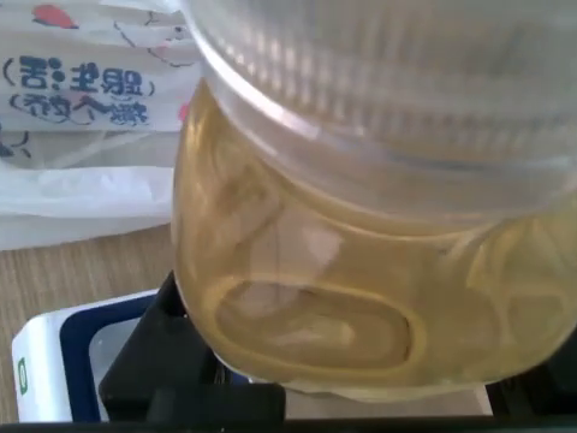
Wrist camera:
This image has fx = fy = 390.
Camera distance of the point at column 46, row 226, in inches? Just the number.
10.0
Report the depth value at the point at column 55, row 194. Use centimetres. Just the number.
22.4
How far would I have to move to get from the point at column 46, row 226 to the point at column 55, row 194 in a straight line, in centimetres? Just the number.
4.3
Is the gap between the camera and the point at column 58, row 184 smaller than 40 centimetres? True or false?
True.
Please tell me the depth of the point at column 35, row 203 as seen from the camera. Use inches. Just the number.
8.7
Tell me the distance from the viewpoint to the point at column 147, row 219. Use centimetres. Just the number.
29.7
